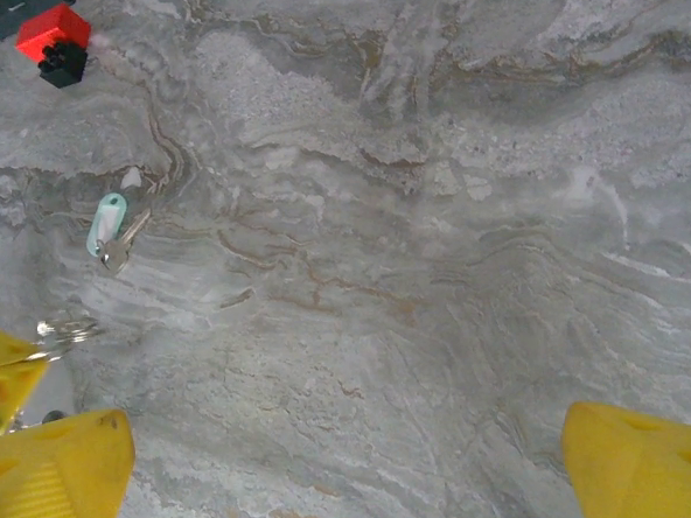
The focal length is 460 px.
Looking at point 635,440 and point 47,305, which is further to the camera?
point 47,305

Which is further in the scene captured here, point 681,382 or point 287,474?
point 287,474

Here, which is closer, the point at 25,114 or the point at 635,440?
the point at 635,440

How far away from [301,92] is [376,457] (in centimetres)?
22.2

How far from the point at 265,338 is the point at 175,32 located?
0.923 ft

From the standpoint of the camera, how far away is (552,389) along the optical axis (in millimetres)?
189

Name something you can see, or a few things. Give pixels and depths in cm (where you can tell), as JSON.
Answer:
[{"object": "keyring", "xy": [65, 327]}, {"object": "key", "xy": [121, 239], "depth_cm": 32.3}, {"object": "red-and-black block", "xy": [51, 36], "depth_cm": 40.8}]

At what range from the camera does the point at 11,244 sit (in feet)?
1.253

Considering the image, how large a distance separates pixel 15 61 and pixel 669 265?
1.992 feet

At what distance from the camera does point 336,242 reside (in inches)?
9.93

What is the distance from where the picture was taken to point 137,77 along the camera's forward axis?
37.8cm

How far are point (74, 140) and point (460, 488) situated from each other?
0.399m

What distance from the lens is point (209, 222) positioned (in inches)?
11.64

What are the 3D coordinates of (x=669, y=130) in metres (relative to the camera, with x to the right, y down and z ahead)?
(0.143, -0.057, 0.200)

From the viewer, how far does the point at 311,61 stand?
301 millimetres

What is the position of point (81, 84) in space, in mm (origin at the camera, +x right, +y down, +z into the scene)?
(-243, -160, 412)

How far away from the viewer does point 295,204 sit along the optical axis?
0.890ft

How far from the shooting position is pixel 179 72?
1.169 ft
